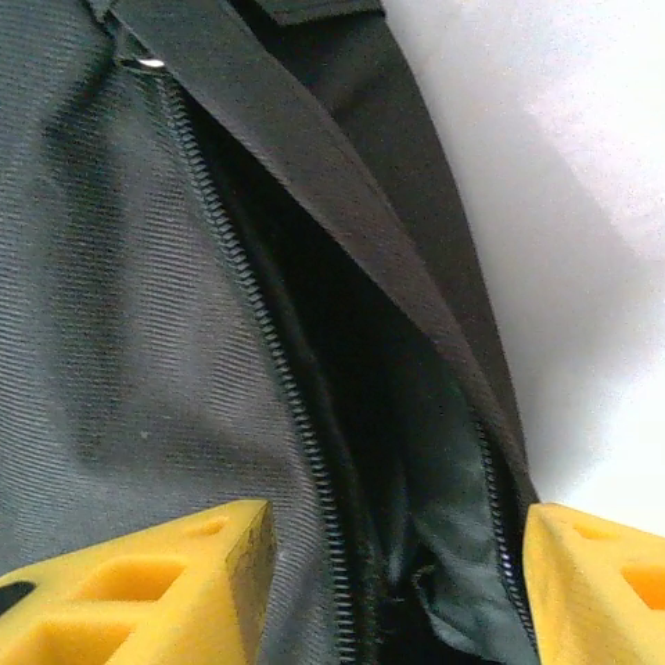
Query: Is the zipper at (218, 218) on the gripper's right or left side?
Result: left
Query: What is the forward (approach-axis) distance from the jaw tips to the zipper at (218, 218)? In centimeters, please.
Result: 5.2 cm
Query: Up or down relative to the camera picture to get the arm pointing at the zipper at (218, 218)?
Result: up
